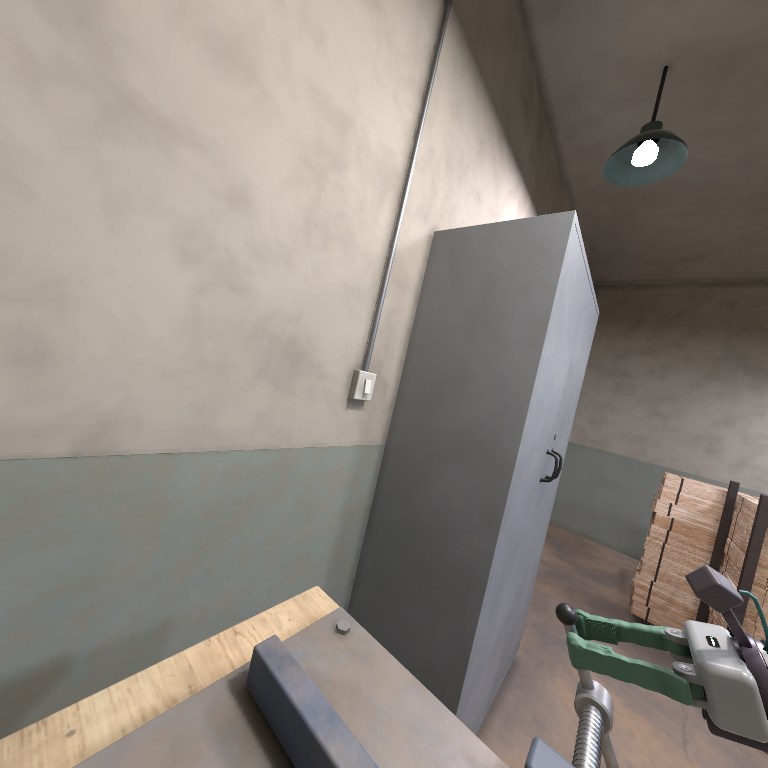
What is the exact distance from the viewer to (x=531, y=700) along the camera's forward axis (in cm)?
135.5

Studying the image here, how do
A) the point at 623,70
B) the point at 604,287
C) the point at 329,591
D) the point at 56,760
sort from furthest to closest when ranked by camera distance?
the point at 604,287 > the point at 623,70 > the point at 329,591 > the point at 56,760

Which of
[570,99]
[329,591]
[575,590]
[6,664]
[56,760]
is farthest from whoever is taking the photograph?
[575,590]

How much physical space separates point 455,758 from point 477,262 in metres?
1.054

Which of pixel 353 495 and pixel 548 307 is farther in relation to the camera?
pixel 353 495

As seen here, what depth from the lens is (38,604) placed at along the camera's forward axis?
1.633ft

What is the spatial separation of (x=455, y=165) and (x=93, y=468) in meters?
1.381

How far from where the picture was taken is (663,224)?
94.84 inches

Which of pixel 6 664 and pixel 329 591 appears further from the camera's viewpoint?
pixel 329 591

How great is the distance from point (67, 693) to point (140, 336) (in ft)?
2.131

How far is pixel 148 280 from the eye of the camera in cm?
53.1

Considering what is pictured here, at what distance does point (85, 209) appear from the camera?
46.0cm

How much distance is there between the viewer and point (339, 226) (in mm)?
810

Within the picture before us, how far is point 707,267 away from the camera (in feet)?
9.309

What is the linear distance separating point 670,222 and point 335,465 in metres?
3.129

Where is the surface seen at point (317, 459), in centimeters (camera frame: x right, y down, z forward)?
(-19.4, 22.0, 89.7)

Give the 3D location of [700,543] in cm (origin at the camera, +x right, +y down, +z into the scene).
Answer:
(202.3, 102.0, 196.8)

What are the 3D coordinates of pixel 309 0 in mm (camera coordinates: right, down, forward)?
(-157, -807, 648)

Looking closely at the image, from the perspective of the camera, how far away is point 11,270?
0.418 m

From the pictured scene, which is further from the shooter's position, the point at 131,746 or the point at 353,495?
the point at 353,495

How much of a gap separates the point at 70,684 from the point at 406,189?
136.1 centimetres

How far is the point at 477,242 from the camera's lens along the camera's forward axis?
1.007 metres

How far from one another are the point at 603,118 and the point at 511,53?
76.3cm
